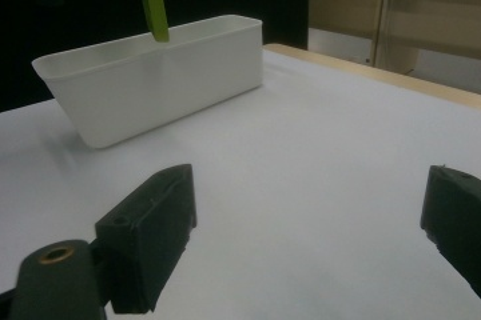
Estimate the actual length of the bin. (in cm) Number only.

25.7

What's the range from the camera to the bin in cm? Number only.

33.8

